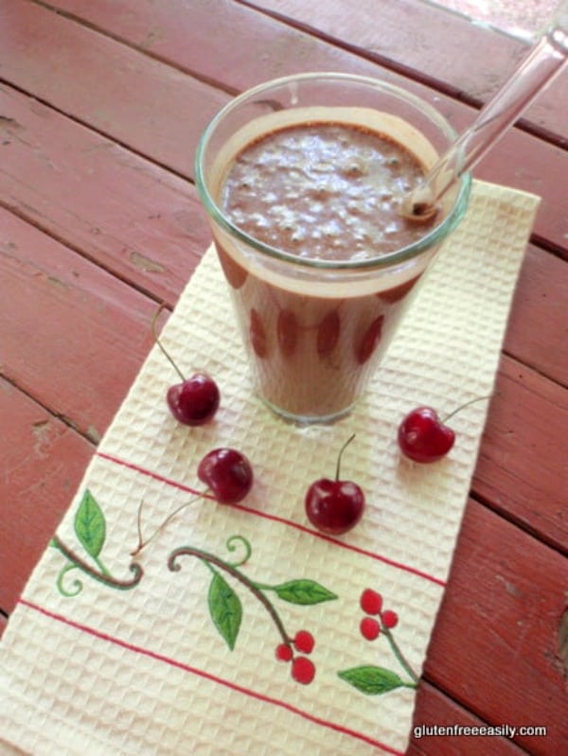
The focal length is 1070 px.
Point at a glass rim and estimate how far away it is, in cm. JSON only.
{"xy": [319, 262], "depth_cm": 35.5}
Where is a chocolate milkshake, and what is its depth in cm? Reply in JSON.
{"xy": [319, 248], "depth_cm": 38.4}
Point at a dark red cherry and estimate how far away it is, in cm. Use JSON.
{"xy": [334, 501], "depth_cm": 41.6}
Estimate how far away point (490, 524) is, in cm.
43.0
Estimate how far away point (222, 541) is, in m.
0.423
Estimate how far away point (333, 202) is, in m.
0.395
